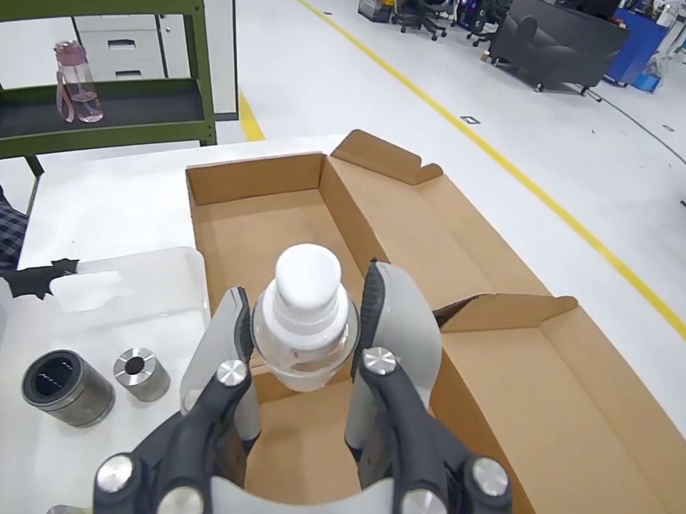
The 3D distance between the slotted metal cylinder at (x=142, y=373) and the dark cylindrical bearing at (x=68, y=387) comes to 57 millimetres.
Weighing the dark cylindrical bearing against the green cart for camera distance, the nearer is the dark cylindrical bearing.
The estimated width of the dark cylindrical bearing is 53 millimetres.
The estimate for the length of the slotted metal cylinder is 59 millimetres.
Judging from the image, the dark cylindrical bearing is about 82 millimetres long.
